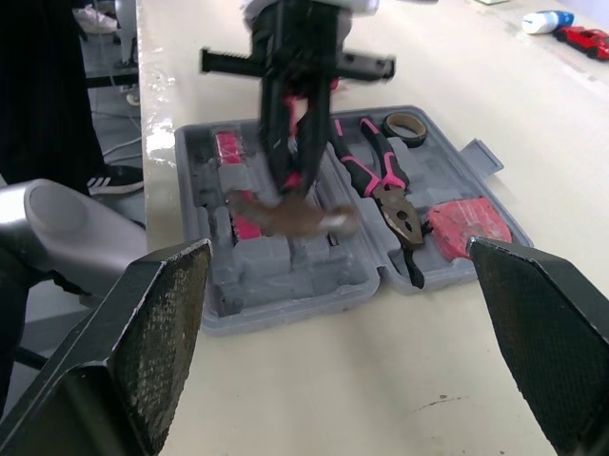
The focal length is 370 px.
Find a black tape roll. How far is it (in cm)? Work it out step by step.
Pixel: (396, 121)
Opposite edges: (385, 118), (426, 138)
Apparent size = sqrt((426 - 385)**2 + (138 - 118)**2) = 46 px
Real size ~ 4.4 cm
Depth = focal length * real size / apparent size = 370 * 4.4 / 46 = 35.4 cm
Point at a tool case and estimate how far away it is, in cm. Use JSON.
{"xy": [267, 280], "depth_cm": 24.6}
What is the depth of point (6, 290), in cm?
32.1
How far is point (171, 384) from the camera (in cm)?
7.3
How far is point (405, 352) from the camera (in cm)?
23.1
